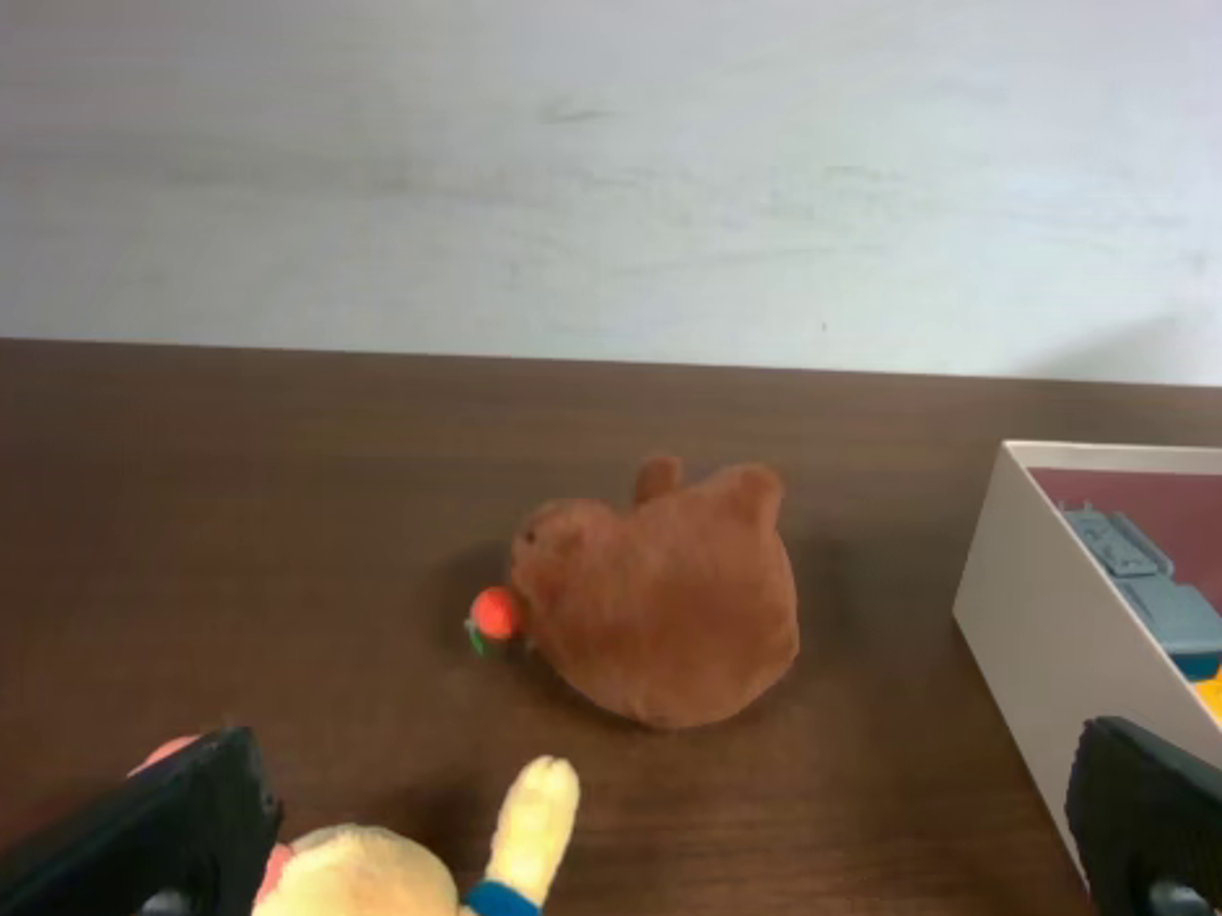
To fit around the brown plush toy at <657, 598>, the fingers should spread 0.108 m.
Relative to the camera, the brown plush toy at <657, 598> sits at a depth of 0.297 m.
